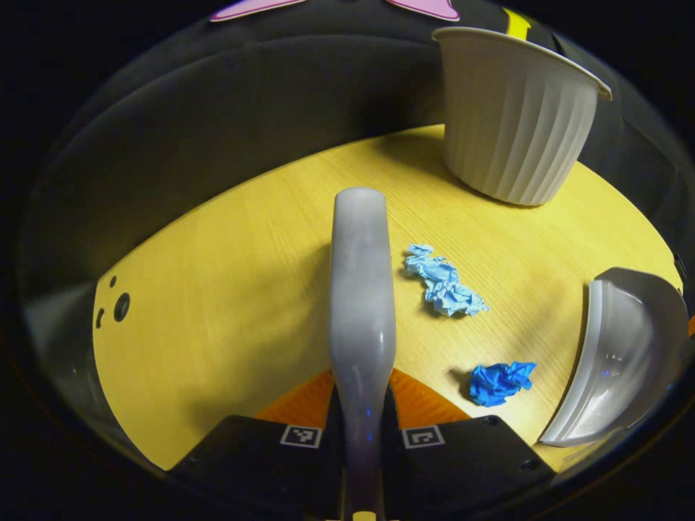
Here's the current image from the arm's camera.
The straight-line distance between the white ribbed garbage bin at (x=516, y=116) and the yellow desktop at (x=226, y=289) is 14.5 in.
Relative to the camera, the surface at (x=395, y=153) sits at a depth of 13.2 in.
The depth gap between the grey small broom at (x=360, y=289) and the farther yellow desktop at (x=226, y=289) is 4.1 in.
